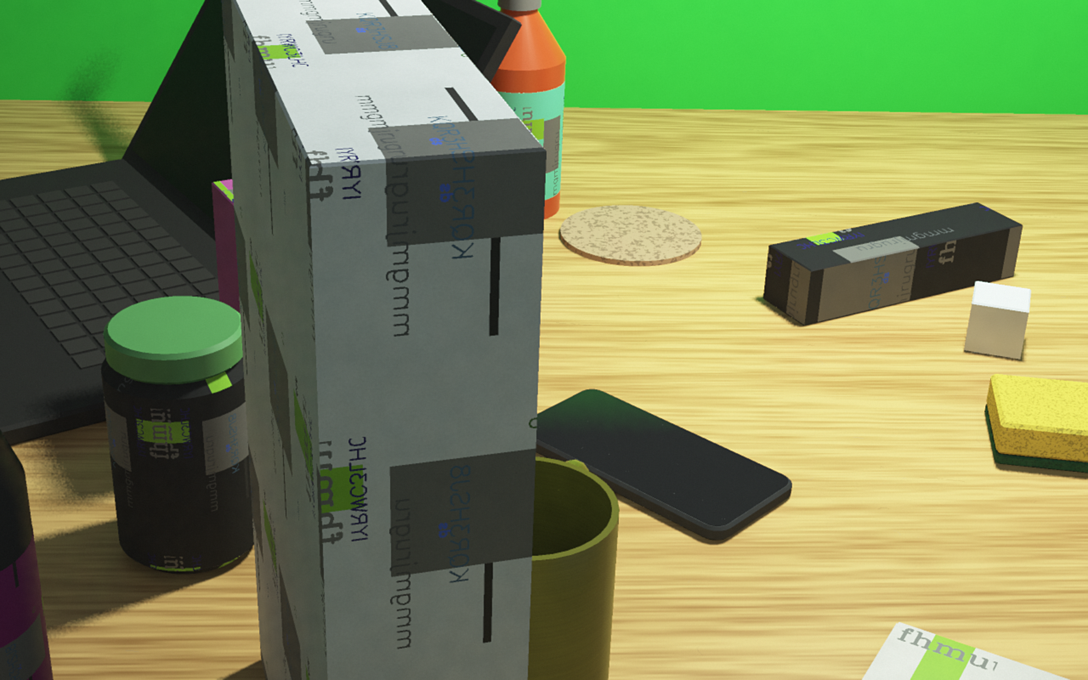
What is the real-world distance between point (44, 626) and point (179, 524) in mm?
142

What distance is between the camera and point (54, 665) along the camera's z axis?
67.4 centimetres

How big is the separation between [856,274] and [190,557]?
467mm

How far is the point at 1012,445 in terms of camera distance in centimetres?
84.2

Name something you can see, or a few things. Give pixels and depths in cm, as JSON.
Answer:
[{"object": "box", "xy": [890, 263], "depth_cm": 100.3}, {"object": "coaster", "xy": [631, 235], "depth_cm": 109.8}]

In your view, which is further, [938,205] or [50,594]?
[938,205]

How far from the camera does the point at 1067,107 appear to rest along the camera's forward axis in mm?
1375

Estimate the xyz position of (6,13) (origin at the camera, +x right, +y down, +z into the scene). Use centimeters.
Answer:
(-43.6, -26.5, 128.7)

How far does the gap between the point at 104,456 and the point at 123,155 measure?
1.346 feet

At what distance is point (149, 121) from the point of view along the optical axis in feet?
3.816

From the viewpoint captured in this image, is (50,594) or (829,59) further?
(829,59)

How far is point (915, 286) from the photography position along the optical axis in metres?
1.023

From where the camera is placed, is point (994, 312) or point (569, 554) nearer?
point (569, 554)

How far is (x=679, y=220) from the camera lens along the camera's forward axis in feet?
3.691

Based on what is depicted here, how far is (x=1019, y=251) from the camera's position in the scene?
1.107m

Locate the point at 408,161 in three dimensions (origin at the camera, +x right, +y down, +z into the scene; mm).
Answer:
(-33, -44, 391)

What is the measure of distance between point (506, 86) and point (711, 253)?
0.593 ft

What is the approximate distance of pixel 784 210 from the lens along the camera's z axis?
1.160 m
